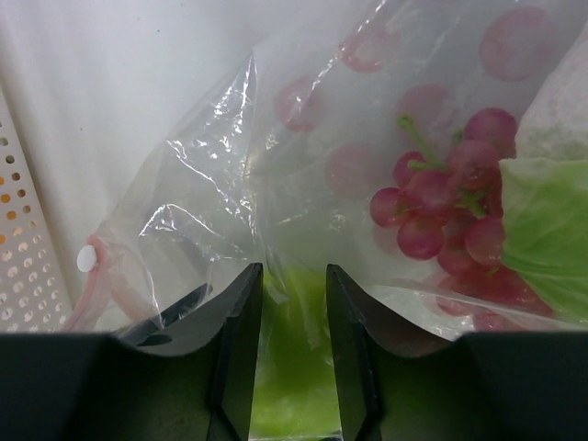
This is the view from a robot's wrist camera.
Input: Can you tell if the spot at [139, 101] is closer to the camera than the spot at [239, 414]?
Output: no
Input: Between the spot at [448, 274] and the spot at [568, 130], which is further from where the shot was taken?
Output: That's the spot at [448, 274].
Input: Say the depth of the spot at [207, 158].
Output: Depth: 0.197 m.
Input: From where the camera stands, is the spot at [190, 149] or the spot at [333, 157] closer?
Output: The closer one is the spot at [333, 157].
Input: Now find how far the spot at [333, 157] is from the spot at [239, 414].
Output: My estimate is 0.119 m.
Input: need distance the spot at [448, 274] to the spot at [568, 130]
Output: Around 0.075 m.
